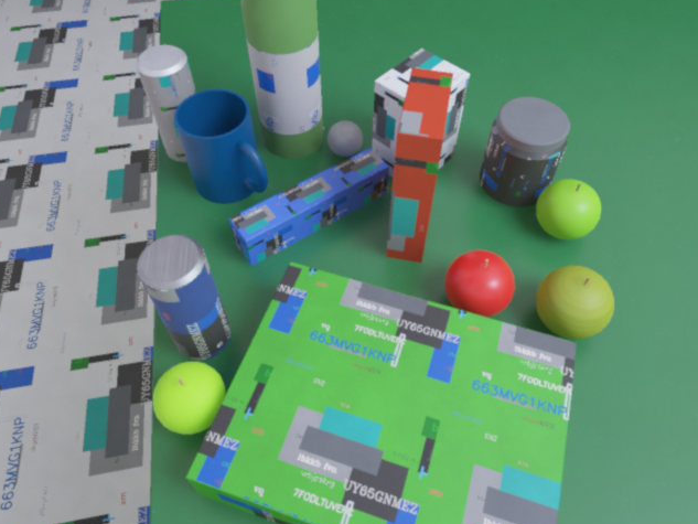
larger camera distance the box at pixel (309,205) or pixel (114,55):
pixel (114,55)
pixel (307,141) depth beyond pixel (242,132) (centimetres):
9.3
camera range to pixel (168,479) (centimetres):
49.4
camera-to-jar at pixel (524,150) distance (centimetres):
58.9
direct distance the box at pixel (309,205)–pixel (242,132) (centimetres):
10.3
